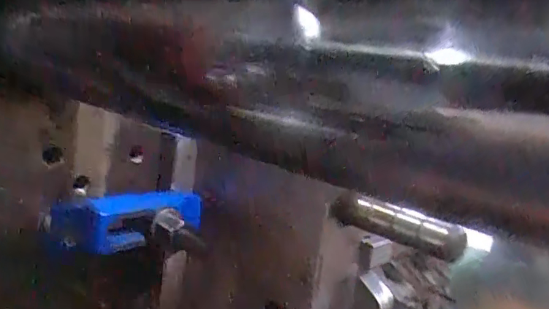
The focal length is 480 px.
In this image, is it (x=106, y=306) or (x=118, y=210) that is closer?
(x=118, y=210)

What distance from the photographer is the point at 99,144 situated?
407 millimetres

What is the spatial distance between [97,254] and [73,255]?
2.1 centimetres

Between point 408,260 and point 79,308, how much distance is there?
12.19 inches

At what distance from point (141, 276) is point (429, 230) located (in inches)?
9.97

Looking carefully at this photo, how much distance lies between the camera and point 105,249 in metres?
0.413

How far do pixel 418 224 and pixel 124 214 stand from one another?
231 mm

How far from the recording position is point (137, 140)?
404 mm

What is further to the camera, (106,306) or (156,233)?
(106,306)

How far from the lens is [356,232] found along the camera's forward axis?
393mm

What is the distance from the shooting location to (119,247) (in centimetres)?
41.0

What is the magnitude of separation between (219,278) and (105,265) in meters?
0.100

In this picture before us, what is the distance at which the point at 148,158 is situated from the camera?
428 millimetres

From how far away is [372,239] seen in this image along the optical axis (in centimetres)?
40.1

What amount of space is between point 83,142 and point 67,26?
175 millimetres

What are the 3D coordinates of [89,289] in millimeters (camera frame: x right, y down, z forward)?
(-166, 122, 431)

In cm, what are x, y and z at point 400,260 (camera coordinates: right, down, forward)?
(11.8, 10.0, 45.0)

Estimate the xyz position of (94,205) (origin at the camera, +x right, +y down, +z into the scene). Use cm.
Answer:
(-14.8, 4.1, 39.2)

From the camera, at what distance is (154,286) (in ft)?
1.419

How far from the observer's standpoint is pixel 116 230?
1.314 feet

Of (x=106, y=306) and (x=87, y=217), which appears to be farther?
(x=106, y=306)
